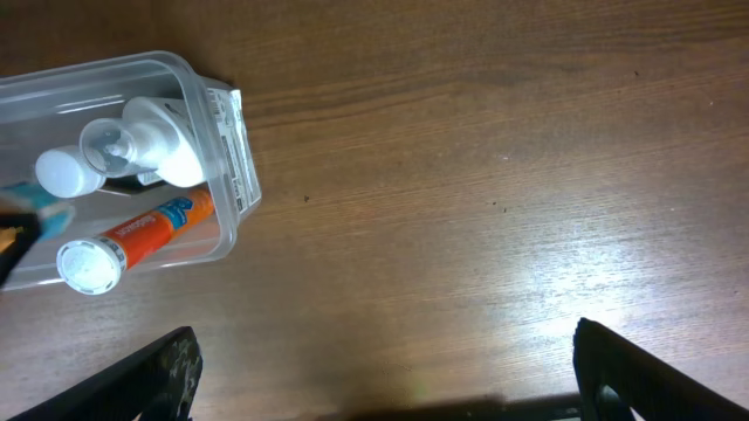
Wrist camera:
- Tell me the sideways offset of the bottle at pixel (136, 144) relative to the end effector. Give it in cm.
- 12.7 centimeters to the left.
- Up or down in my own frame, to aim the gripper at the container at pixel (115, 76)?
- Up.
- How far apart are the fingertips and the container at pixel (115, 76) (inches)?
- Approx. 9.3 inches.
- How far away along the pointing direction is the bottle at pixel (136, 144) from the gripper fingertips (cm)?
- Approx. 12.6 centimeters.
